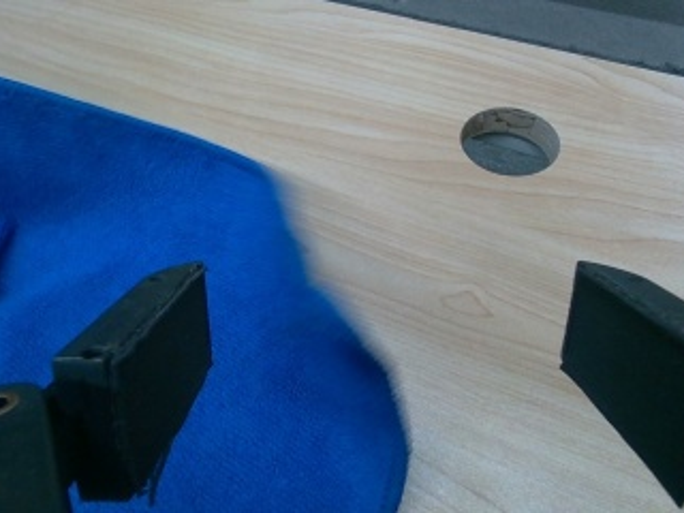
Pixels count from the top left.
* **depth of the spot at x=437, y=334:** 7.3 in
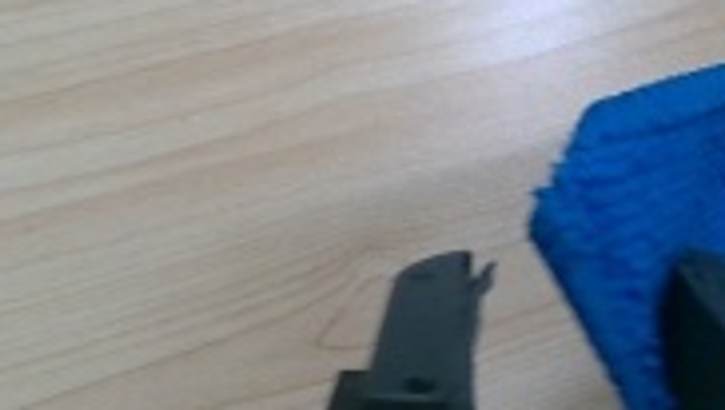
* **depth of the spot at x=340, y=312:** 6.9 in
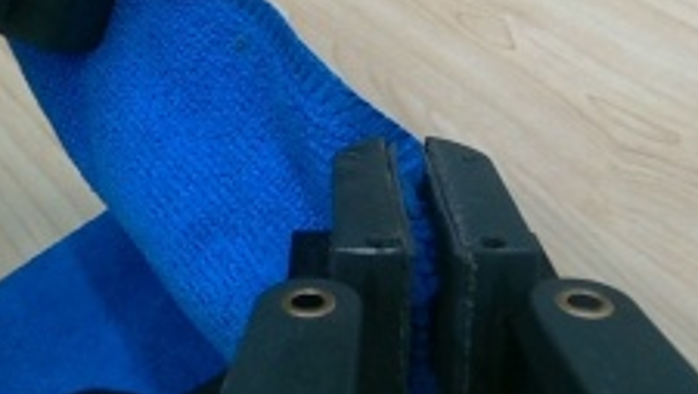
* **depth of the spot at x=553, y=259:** 8.6 in
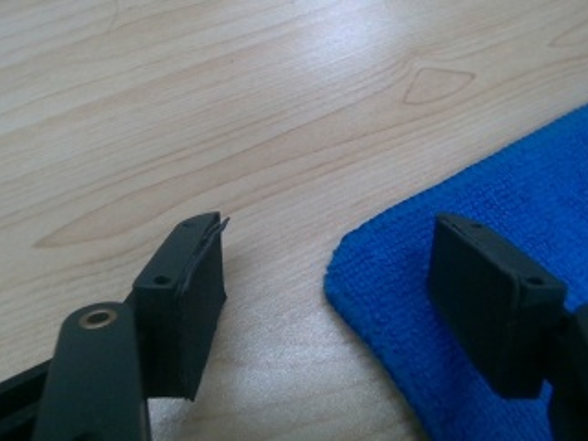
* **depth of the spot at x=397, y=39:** 6.2 in
